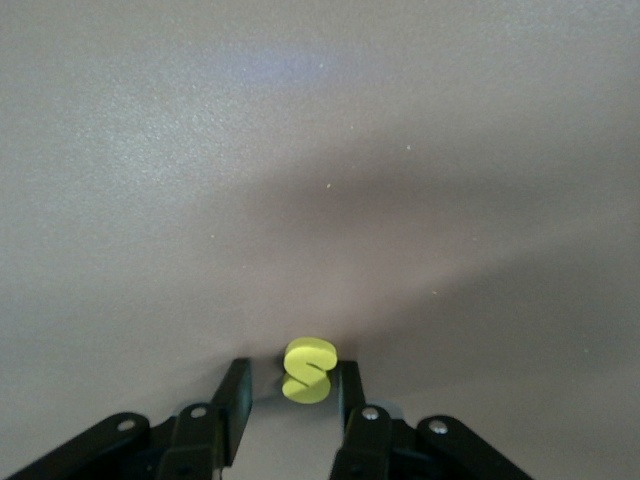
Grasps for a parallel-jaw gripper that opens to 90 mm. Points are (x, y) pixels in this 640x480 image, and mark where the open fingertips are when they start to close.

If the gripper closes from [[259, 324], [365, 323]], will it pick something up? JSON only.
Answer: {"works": false, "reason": "slips"}

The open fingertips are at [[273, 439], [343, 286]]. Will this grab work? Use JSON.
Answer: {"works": true}

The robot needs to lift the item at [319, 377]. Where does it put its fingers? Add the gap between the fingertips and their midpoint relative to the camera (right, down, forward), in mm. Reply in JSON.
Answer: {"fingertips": [[256, 362], [359, 372]], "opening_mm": 40, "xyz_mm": [-6, 50, 152]}

